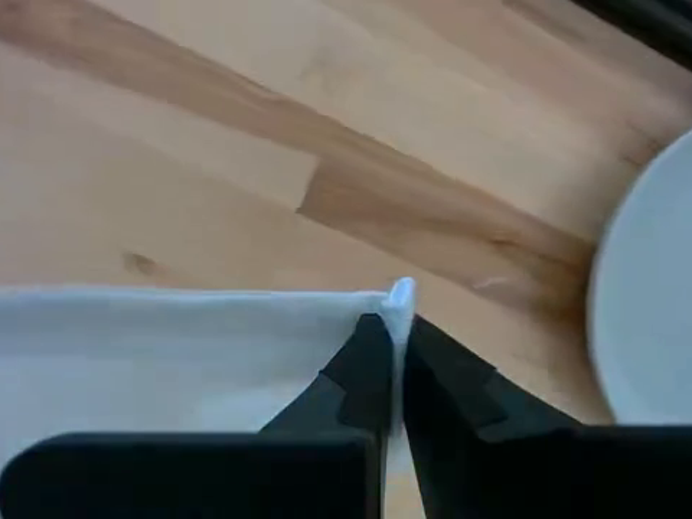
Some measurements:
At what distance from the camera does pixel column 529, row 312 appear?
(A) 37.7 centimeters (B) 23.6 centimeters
B
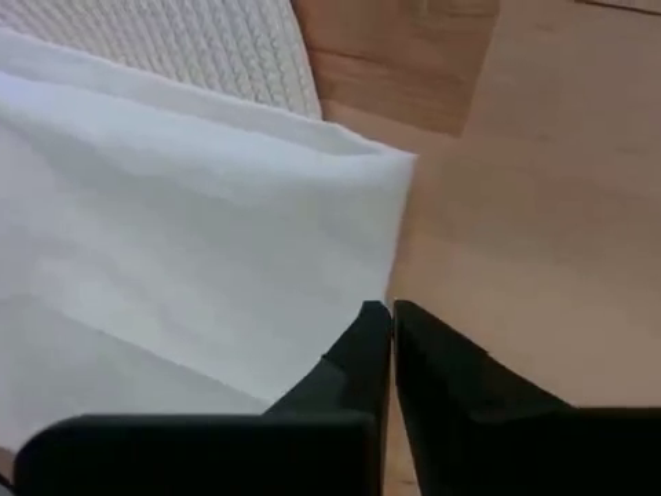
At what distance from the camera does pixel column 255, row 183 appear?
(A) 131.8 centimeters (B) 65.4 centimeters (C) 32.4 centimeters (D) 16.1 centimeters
D
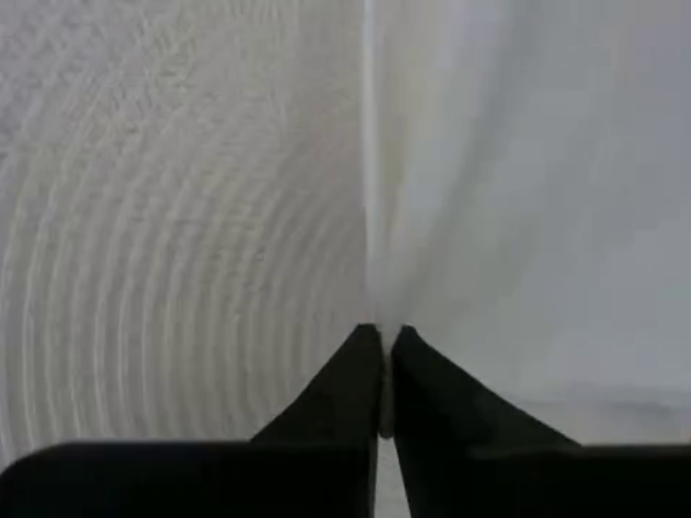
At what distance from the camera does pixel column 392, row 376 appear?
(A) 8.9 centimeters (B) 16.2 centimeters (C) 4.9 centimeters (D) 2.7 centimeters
A
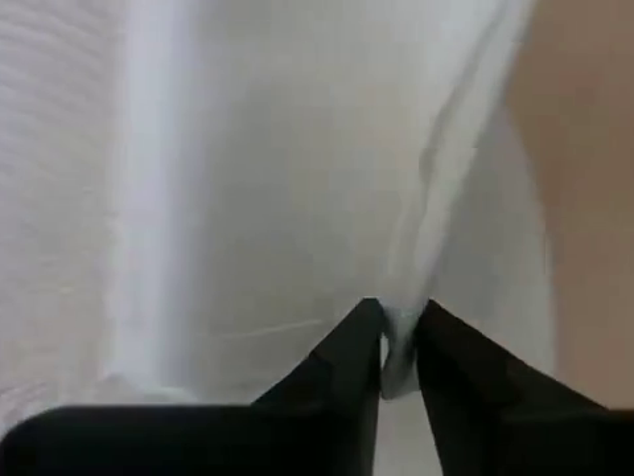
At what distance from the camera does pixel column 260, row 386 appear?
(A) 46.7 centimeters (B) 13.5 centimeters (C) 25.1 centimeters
B
